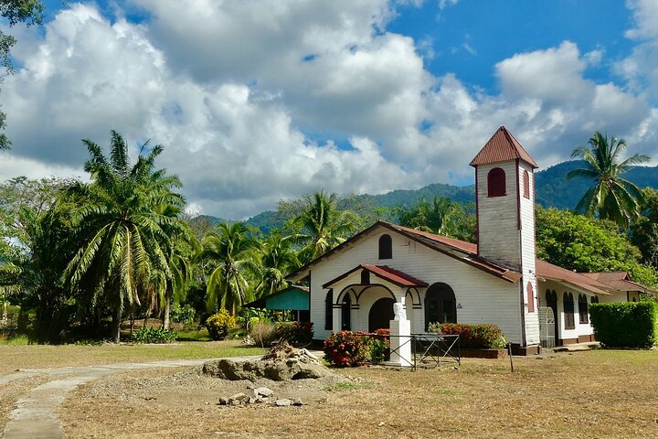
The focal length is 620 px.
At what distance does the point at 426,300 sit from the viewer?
27.2 m

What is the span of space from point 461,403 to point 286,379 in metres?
4.43

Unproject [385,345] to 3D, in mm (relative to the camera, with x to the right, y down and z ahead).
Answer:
(1820, 4068, 20078)

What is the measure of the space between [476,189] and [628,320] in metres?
8.83

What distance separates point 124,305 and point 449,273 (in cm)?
1844

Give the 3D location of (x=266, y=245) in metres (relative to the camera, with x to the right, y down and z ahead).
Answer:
(-4.88, 2.03, 48.31)

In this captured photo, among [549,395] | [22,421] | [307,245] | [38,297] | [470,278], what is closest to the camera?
[22,421]

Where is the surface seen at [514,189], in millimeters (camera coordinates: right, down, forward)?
(8027, -1282, 26766)

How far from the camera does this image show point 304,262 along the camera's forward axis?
46.5 meters

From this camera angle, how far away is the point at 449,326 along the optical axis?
24.0m

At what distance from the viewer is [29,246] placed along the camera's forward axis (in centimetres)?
3772

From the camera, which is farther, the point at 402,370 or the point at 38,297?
the point at 38,297

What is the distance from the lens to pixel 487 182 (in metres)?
27.5

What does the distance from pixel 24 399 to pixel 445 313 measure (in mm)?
17929

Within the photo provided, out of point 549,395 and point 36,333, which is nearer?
point 549,395

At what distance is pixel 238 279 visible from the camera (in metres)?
42.5

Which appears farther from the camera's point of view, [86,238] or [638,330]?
[86,238]

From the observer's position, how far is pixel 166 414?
36.8 feet

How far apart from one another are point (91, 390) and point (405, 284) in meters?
14.5

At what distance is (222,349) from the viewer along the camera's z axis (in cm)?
2800

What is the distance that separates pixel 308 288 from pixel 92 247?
1185 centimetres

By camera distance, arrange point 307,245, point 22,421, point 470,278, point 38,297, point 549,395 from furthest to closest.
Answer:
point 307,245
point 38,297
point 470,278
point 549,395
point 22,421

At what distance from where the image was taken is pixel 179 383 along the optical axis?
14.9 meters
